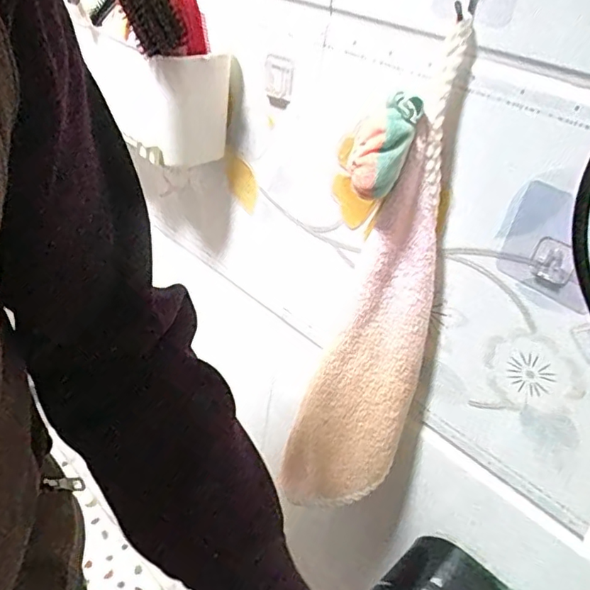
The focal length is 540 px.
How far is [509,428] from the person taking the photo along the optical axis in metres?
0.420

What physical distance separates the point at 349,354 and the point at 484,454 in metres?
0.140

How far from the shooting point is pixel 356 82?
0.426 m

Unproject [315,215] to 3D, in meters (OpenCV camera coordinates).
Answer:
(0.019, -0.073, 0.501)

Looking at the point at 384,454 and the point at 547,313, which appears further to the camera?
the point at 384,454

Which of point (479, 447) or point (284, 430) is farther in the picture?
point (284, 430)

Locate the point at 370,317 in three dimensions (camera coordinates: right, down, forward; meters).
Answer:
(0.059, 0.017, 0.422)

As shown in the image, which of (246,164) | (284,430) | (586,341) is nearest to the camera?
(586,341)

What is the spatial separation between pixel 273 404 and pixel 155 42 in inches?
16.28

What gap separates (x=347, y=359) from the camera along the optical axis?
0.441 meters

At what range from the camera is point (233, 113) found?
0.530 meters

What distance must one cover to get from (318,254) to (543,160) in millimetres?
208

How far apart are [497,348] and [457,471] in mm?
134

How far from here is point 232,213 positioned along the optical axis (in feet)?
1.944

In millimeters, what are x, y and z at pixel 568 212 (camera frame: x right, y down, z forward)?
(164, -49, 324)

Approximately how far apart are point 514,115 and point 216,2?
30.0 cm

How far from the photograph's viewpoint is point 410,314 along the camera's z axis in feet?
1.361

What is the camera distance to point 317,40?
17.08 inches

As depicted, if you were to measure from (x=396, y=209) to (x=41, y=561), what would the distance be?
13.57 inches

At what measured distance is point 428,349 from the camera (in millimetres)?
453

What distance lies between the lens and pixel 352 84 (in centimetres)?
42.9

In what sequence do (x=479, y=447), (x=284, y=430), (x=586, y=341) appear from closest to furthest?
(x=586, y=341)
(x=479, y=447)
(x=284, y=430)

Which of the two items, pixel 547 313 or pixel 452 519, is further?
pixel 452 519
